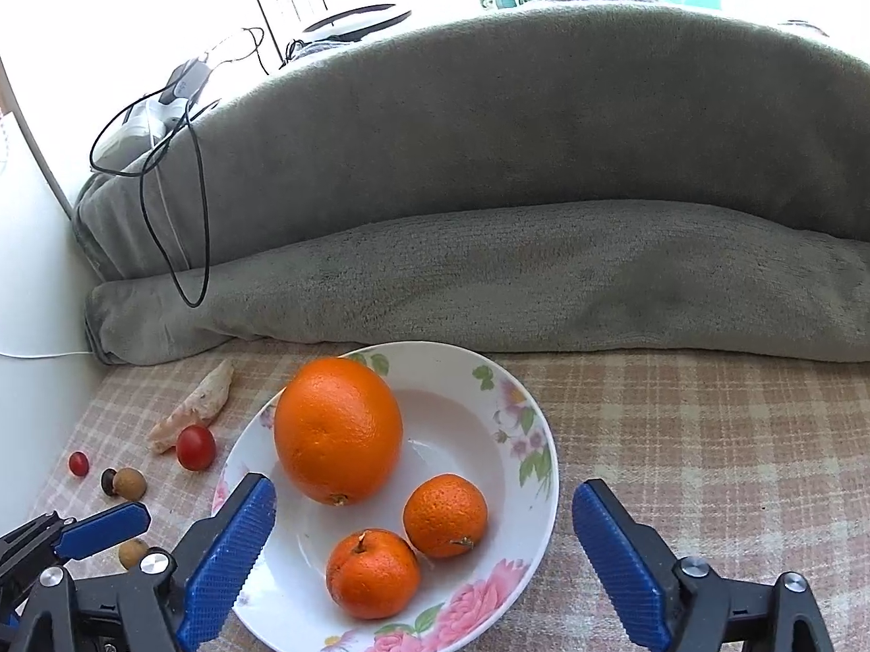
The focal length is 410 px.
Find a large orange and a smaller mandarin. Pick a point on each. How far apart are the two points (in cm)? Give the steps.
Large orange: at (339, 428), depth: about 17.4 cm
Smaller mandarin: at (445, 514), depth: about 15.8 cm
Offset in the image plane: about 5.7 cm
Depth offset = 17.4 - 15.8 = 1.6 cm
Total distance = sqrt(offset in the image plane^2 + depth offset^2) = sqrt(5.7^2 + 1.6^2) = 5.9 cm
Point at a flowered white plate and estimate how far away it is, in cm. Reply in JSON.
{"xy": [471, 422], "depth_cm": 20.9}
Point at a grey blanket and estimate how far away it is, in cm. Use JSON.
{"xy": [588, 274], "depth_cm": 21.6}
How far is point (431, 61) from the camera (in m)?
0.181
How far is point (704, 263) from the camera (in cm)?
18.5
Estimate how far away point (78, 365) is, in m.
0.399
